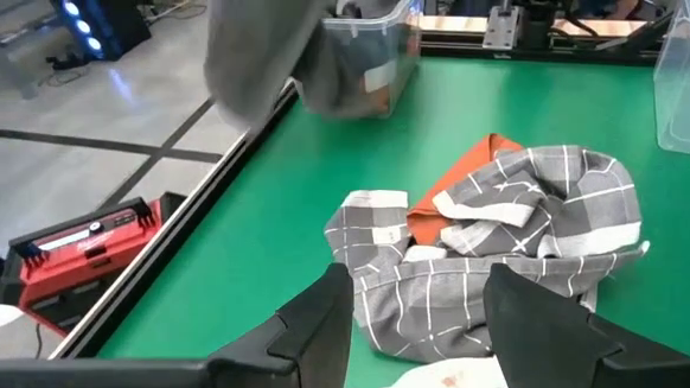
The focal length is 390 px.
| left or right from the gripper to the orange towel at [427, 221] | Right. |
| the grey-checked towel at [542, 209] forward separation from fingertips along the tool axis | 21 centimeters. |
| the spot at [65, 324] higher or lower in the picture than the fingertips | Lower. |
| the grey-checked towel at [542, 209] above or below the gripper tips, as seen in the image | Above. |
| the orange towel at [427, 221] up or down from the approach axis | Down. |
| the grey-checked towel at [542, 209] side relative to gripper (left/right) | Right. |
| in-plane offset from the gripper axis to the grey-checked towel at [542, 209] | Right: 13 centimeters and down: 5 centimeters. |
